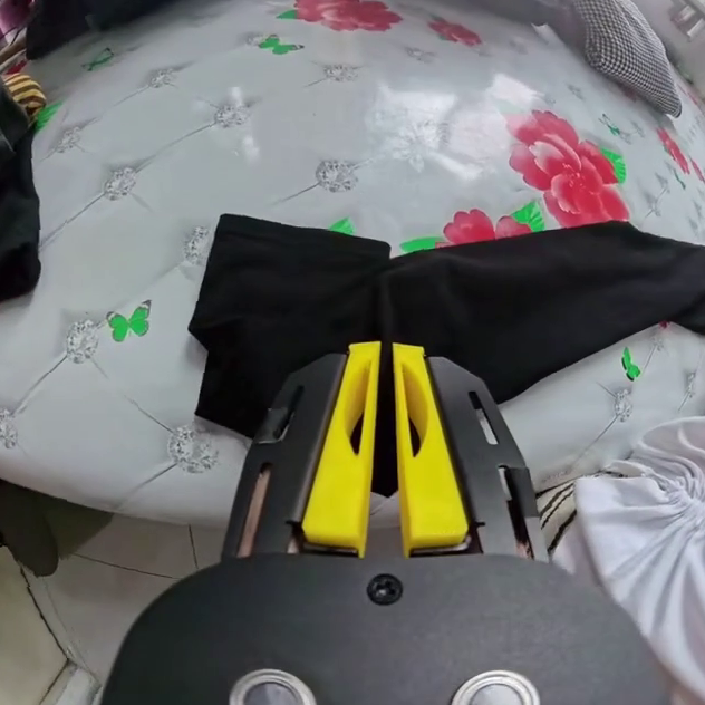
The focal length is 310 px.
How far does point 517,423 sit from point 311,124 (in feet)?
0.974

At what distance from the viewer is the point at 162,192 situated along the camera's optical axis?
0.202 metres

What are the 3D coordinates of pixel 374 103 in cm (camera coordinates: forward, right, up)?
(23.8, 1.3, 23.2)

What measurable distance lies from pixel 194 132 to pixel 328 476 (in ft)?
0.940

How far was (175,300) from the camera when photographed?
0.638ft

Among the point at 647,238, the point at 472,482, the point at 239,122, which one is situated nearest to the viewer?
the point at 472,482

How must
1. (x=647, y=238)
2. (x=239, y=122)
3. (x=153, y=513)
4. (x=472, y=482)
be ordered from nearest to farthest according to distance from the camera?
(x=472, y=482) < (x=153, y=513) < (x=239, y=122) < (x=647, y=238)

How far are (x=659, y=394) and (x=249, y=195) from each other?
45.3 centimetres

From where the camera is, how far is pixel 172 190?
0.203 m

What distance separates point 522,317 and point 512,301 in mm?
17

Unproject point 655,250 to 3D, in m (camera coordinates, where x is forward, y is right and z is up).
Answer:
(0.265, 0.380, 0.131)

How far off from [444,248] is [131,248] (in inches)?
9.29

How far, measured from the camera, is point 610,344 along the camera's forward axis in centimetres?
23.9

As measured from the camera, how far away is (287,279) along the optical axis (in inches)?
8.47

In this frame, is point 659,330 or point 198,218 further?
point 659,330

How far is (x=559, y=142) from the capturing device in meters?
0.268

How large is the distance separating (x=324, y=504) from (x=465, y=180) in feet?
0.897

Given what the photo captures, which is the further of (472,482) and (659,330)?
(659,330)

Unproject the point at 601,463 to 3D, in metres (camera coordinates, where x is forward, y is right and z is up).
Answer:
(0.226, 0.232, -0.108)

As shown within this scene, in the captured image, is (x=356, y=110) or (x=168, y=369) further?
(x=356, y=110)

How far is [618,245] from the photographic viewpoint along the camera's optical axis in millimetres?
258

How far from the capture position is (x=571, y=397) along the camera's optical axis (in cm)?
22.3

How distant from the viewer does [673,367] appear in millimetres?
252
